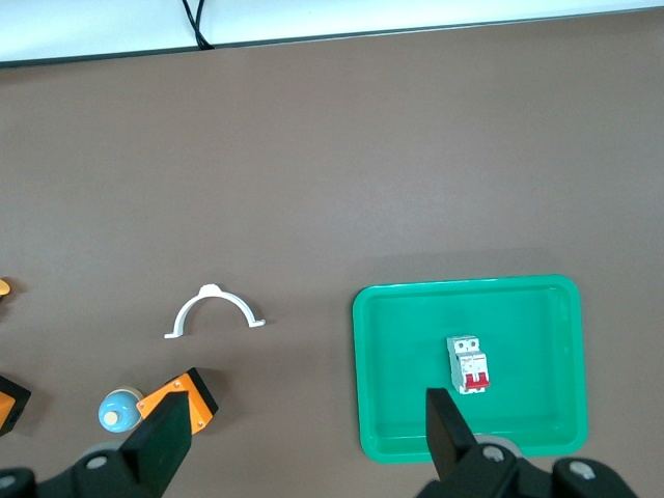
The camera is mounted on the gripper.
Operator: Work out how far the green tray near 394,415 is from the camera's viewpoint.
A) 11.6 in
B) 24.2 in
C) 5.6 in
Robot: B
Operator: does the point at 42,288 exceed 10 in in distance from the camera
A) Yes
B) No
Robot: A
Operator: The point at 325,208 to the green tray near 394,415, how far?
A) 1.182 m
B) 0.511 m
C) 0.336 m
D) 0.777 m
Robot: C
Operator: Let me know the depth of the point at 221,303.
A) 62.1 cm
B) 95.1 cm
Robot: A
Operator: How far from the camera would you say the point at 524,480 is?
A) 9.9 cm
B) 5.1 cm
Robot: A
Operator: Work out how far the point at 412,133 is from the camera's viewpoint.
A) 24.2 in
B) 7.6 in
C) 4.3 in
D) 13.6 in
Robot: A
